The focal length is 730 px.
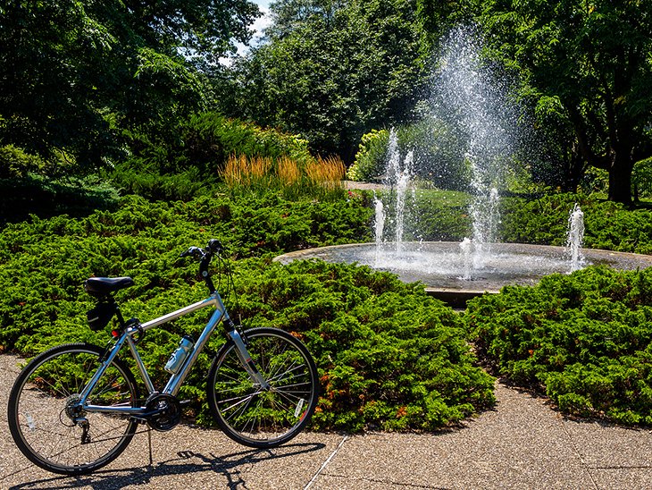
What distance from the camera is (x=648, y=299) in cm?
575

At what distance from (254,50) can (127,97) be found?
67.0 feet

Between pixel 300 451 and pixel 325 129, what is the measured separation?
1226 inches

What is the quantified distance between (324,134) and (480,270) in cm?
2560

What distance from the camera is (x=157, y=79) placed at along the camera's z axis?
13352 millimetres

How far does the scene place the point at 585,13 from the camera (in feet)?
51.5

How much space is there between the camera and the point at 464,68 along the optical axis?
24.0 metres

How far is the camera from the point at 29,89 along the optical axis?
12367 millimetres

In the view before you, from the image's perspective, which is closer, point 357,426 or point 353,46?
point 357,426

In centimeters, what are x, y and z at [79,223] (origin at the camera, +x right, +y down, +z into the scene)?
(-333, -30, 990)

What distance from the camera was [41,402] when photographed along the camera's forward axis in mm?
3814

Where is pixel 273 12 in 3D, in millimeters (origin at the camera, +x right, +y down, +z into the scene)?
(-4402, -19601, 61656)

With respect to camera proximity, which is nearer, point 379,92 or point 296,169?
point 296,169

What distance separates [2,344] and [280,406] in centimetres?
302

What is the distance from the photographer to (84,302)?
21.1 feet

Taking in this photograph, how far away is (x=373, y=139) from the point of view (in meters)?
29.7

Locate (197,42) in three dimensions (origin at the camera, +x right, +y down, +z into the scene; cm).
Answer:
(-454, -717, 2595)

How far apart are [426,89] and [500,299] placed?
1175 inches

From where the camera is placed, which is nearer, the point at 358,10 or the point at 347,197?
the point at 347,197

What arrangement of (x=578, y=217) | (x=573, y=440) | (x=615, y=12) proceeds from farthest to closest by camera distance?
(x=615, y=12) > (x=578, y=217) > (x=573, y=440)

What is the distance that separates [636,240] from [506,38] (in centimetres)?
857

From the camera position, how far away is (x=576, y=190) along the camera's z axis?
21.1 meters

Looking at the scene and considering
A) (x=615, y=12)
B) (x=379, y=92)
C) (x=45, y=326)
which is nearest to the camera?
(x=45, y=326)
